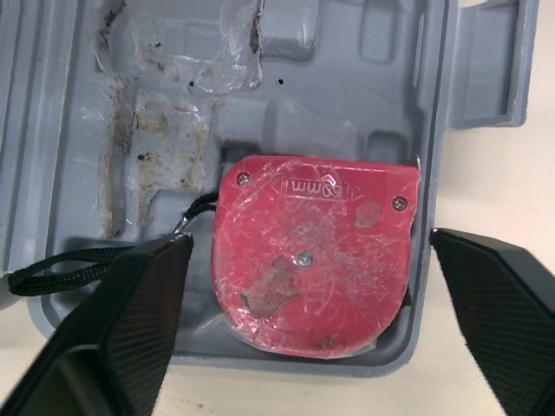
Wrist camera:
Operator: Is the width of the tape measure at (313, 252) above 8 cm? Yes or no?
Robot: no
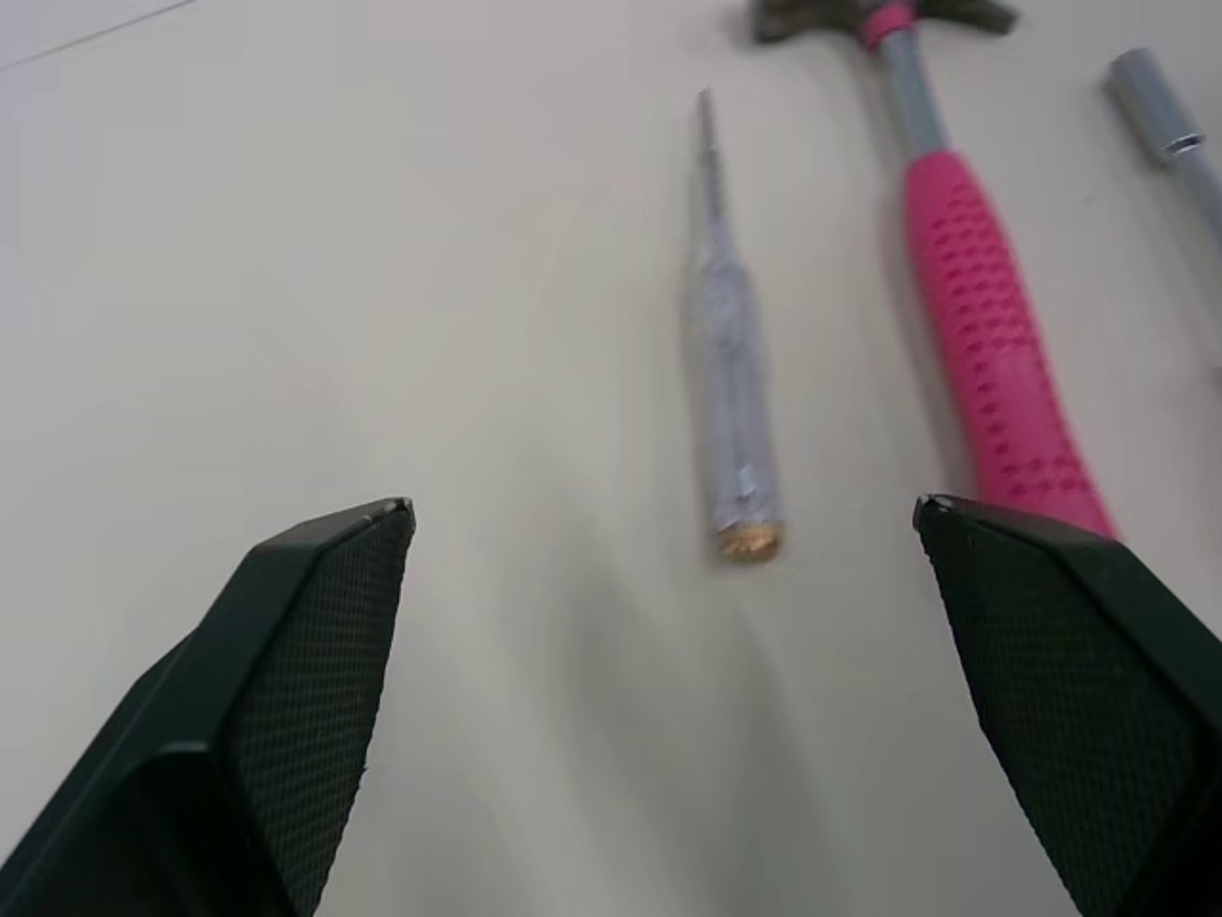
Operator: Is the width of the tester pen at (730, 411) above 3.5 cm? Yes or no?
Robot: no
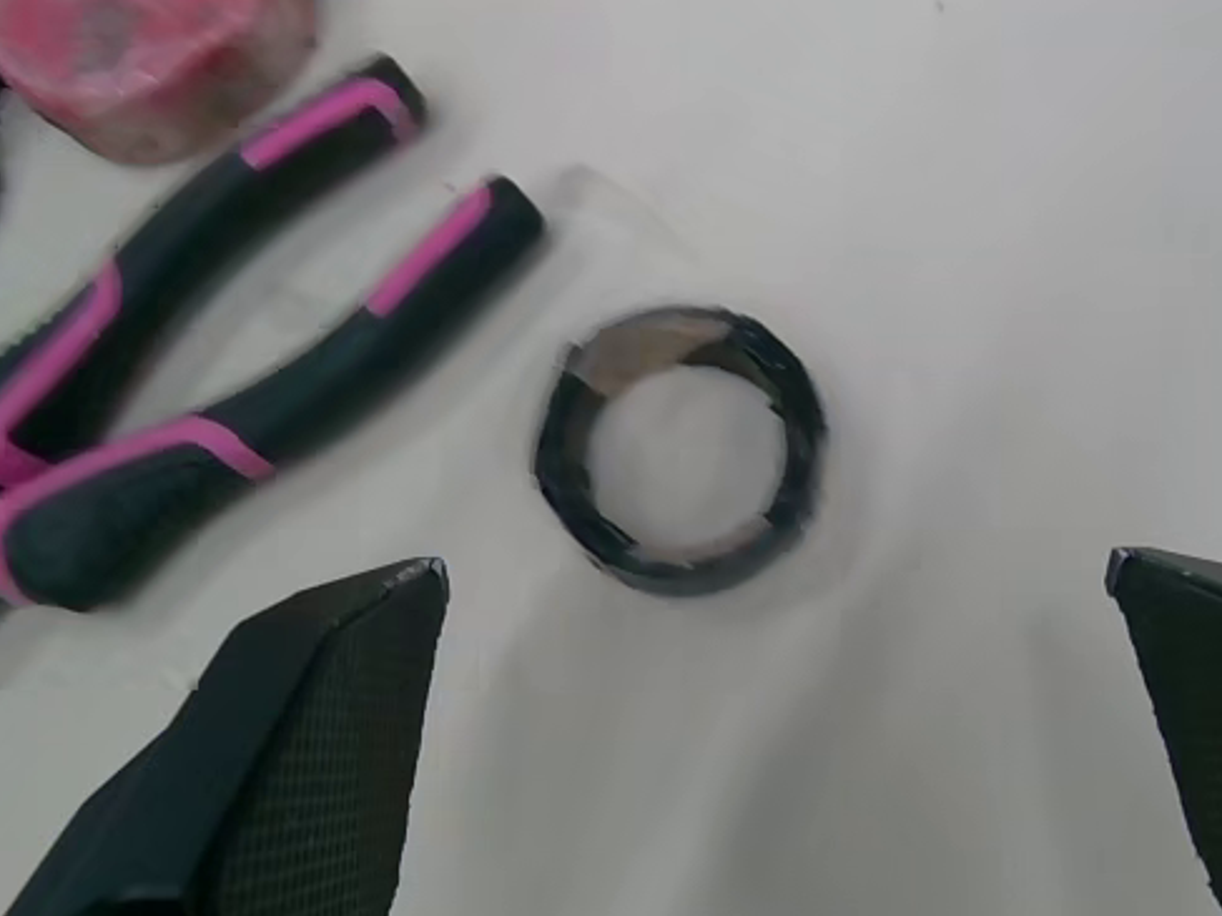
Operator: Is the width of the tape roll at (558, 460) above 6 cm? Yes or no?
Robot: no
